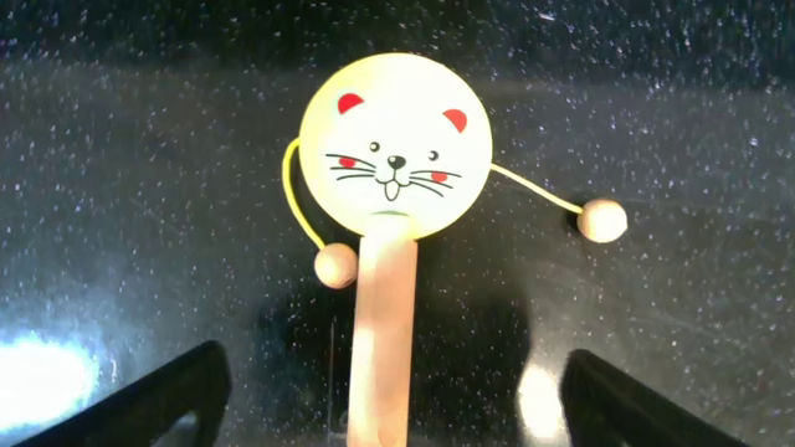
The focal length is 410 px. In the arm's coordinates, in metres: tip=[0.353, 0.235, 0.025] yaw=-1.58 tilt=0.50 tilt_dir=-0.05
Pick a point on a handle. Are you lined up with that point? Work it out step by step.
Handle: at (378, 348)
Spot straight below the gripper: (396, 352)
Error right in the picture ≈ -0.005 m
Error up in the picture ≈ 0.001 m
Picture right, in the arm's axes = (cos(yaw), sin(yaw)) = (cos(-1.58), sin(-1.58)) = (-0.009, -1.000)
Picture up, in the arm's axes = (-sin(yaw), cos(yaw)) = (1.000, -0.009)
Move = error right × picture right + error up × picture up = -0.005 × (-0.009, -1.000) + 0.001 × (1.000, -0.009) = (0.001, 0.005) m
Goal = tip + move = (0.353, 0.235) + (0.001, 0.005) = (0.354, 0.240) m
Length of the move = √(0.001² + 0.005²) = 0.005 m
Lined up (within 0.02 m)? 0.005 < 0.02, so yes
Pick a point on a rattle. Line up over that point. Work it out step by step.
Rattle: at (396, 147)
Spot straight below the gripper: (396, 352)
Error right in the picture ≈ -0.001 m
Error up in the picture ≈ 0.050 m
Picture right, in the arm's axes = (cos(yaw), sin(yaw)) = (cos(-1.58), sin(-1.58)) = (-0.009, -1.000)
Picture up, in the arm's axes = (-sin(yaw), cos(yaw)) = (1.000, -0.009)
Move = error right × picture right + error up × picture up = -0.001 × (-0.009, -1.000) + 0.050 × (1.000, -0.009) = (0.050, 0.001) m
Goal = tip + move = (0.353, 0.235) + (0.050, 0.001) = (0.403, 0.236) m
Length of the move = √(0.050² + 0.001²) = 0.050 m
Already lined up (within 0.02 m)? 0.050 ≥ 0.02, so no
